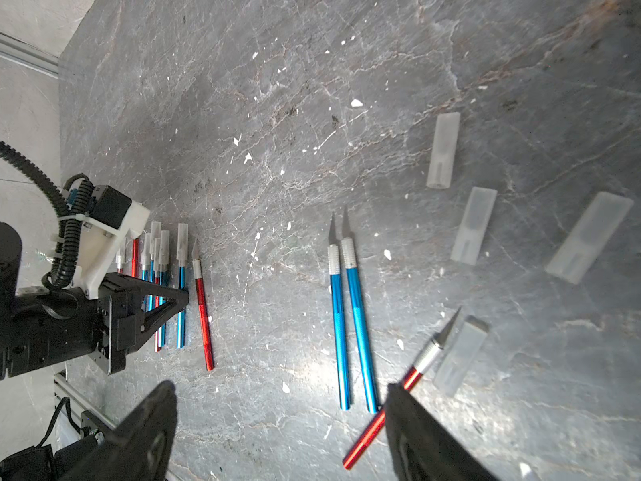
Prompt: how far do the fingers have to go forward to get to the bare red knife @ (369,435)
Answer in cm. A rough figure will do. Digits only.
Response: 5

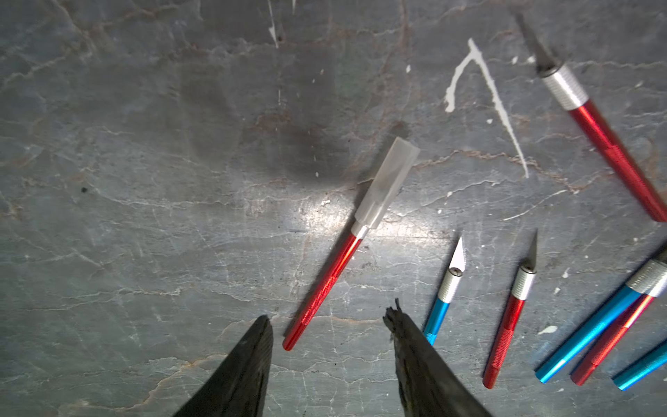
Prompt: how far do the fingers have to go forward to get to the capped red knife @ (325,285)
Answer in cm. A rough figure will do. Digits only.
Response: 3

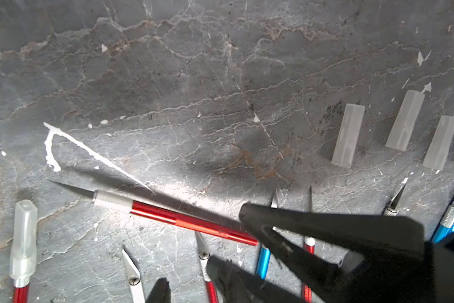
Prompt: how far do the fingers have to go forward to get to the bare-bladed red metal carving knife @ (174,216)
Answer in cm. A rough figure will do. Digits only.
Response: 6

